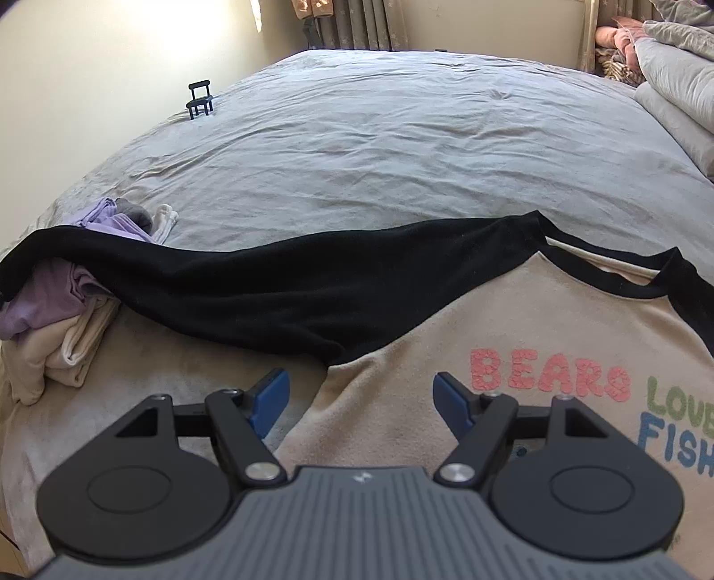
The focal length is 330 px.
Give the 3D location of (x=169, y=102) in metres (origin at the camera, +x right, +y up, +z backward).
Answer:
(-1.034, 1.049, -1.351)

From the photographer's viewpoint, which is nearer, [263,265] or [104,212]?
[263,265]

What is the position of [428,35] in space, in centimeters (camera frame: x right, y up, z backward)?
(47.3, 182.4, -175.8)

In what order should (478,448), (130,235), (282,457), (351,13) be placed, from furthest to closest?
(351,13)
(130,235)
(282,457)
(478,448)

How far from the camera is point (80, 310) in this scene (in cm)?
21.5

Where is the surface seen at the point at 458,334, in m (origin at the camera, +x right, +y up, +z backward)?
(0.060, -0.024, -0.198)

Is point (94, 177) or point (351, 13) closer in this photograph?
point (94, 177)

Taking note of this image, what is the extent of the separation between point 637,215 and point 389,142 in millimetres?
328

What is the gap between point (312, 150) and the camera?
433 mm

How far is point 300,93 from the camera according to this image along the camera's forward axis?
732 millimetres

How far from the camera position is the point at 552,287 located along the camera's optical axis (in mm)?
214

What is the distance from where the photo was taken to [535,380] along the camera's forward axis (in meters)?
0.171

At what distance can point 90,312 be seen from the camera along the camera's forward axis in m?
0.230

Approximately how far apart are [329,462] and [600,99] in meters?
0.970

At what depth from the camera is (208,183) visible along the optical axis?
417mm

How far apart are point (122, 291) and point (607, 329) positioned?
1.219 ft

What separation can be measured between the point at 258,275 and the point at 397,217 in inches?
5.29

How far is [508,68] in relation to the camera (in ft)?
2.632

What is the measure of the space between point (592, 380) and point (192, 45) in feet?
7.090

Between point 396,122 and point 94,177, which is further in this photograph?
point 94,177

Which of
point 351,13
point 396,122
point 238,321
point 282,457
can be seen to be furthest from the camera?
point 351,13

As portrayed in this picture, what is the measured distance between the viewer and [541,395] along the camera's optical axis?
0.164 metres

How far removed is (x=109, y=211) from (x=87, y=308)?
13.2cm
